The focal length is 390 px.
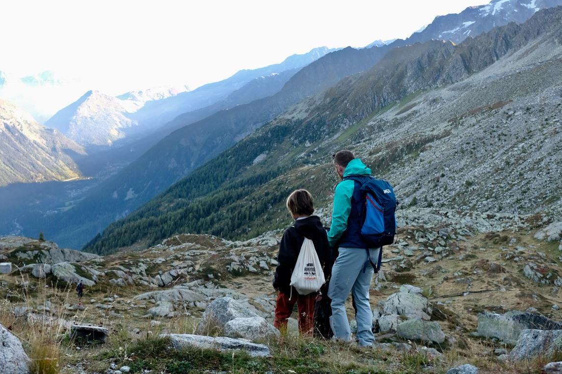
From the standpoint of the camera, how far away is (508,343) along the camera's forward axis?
11607mm

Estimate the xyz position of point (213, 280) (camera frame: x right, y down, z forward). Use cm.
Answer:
(-354, 486, 2029)

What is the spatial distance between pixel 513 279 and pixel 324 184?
62937 mm

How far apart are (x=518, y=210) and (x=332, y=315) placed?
33.7 m

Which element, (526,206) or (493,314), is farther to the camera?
(526,206)

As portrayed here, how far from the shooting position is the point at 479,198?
41.2 metres

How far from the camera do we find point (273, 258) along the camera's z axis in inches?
946

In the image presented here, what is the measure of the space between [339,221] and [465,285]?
13604 millimetres

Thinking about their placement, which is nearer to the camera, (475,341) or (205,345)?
(205,345)

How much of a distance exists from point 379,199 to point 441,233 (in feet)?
65.0

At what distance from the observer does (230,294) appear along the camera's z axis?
1711 cm

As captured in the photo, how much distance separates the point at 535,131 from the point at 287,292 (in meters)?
50.8

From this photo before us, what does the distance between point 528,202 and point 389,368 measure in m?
36.0

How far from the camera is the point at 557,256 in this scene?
20.7 meters

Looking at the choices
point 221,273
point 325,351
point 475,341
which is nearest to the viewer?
point 325,351

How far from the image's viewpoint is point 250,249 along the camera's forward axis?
25749mm

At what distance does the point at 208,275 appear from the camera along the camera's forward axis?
20.7 metres

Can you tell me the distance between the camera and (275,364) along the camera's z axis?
5349 mm

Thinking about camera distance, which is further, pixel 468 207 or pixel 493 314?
pixel 468 207

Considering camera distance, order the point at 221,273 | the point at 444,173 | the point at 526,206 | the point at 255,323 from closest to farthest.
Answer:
the point at 255,323 < the point at 221,273 < the point at 526,206 < the point at 444,173

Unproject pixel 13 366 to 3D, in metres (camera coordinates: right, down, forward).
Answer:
(-2.75, 1.85, 3.83)

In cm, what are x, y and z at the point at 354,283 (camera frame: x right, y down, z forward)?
(140, 188, 793)

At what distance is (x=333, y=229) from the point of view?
740 cm
